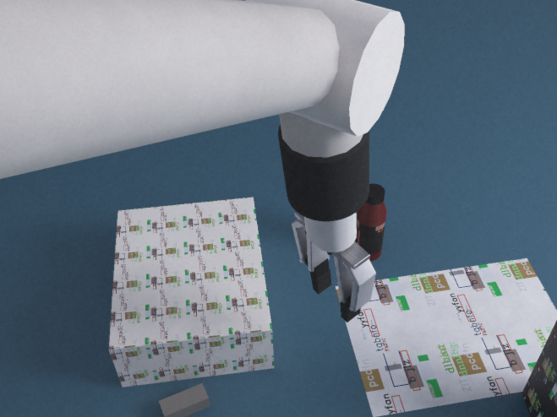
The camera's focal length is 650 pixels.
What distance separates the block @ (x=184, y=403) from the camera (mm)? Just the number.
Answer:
799
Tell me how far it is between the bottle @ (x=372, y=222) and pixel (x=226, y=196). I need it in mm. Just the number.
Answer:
279
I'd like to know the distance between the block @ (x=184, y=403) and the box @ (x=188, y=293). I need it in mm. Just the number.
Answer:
136
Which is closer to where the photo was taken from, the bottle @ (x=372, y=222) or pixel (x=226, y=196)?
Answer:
bottle @ (x=372, y=222)
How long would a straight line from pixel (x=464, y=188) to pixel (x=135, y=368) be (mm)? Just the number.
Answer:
610
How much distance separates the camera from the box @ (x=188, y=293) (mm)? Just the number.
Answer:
836
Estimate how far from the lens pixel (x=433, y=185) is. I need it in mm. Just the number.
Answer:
1101
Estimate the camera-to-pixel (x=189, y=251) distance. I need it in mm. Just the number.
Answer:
887
